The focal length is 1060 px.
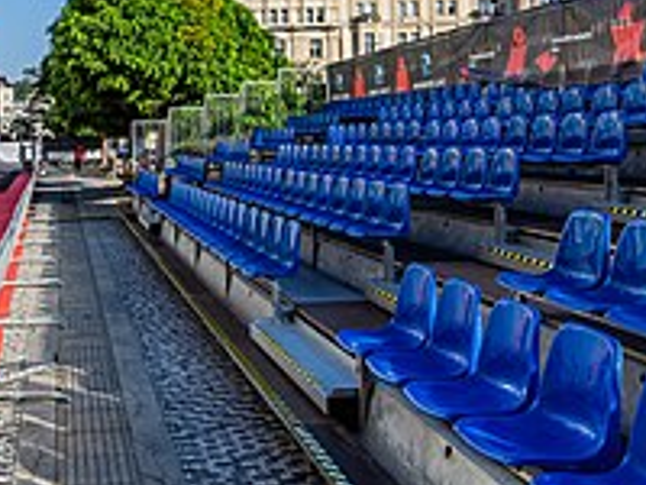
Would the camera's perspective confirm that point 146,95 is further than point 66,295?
Yes

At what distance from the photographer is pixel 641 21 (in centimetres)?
1848

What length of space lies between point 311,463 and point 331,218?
6321mm

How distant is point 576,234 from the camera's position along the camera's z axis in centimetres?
811

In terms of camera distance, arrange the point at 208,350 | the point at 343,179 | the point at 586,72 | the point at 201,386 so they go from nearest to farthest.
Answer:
the point at 201,386 → the point at 208,350 → the point at 343,179 → the point at 586,72

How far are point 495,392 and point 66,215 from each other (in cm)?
2763

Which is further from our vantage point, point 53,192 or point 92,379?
point 53,192

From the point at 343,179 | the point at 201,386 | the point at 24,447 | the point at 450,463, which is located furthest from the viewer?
the point at 343,179

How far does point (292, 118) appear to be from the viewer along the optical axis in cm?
3457

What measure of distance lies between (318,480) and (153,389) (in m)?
2.87

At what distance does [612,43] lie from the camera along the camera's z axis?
63.0 feet

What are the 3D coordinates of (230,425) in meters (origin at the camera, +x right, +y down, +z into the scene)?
(-0.70, 1.38, 8.01)

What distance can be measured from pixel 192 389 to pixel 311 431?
1839mm

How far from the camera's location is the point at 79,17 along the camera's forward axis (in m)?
45.0

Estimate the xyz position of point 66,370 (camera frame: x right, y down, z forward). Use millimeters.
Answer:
(-2434, 1210, 9844)

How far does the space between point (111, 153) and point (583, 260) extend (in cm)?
5243

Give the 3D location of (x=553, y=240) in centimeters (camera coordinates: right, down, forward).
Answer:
(208, 1, 1071)

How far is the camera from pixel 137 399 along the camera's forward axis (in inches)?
342

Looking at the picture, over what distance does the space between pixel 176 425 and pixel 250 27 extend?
6922cm

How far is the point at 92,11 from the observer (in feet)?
150

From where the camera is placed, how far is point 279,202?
17075 millimetres

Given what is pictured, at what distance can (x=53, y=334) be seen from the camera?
11747 mm

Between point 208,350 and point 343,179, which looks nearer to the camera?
point 208,350
